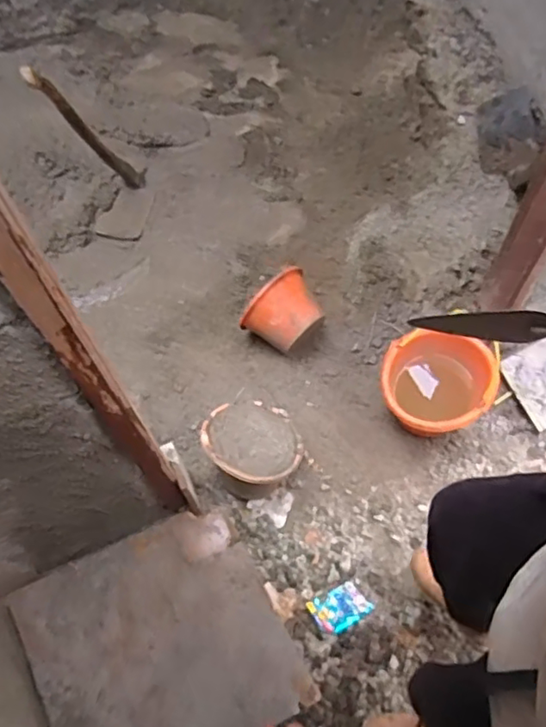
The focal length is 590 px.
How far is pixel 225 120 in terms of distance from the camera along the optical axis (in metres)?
2.233

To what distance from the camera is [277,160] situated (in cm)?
213.4

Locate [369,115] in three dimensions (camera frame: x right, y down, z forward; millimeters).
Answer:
(326, -821, 2180)

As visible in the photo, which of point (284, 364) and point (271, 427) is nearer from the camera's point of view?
point (271, 427)

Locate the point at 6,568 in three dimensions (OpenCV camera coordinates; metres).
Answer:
(-0.590, 0.455, 1.258)

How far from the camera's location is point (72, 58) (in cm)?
238.2

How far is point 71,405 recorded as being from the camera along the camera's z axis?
0.937 meters

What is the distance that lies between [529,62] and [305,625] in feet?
5.162

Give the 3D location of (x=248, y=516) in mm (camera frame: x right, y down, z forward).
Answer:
(-64, 401, 1493)

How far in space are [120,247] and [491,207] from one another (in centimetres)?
114.9

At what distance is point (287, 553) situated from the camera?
1455 millimetres

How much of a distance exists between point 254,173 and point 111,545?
4.322 ft

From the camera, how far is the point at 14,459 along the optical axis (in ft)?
3.184

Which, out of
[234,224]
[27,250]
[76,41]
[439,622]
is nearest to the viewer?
[27,250]

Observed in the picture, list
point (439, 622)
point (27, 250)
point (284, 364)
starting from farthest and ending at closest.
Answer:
1. point (284, 364)
2. point (439, 622)
3. point (27, 250)

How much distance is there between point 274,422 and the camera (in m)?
1.498

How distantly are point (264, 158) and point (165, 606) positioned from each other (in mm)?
1499

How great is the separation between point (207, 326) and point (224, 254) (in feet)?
0.870

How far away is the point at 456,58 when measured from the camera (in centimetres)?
196.7

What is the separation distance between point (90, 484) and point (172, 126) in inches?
57.43

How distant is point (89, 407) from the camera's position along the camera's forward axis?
0.961m

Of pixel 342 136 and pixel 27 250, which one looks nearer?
pixel 27 250
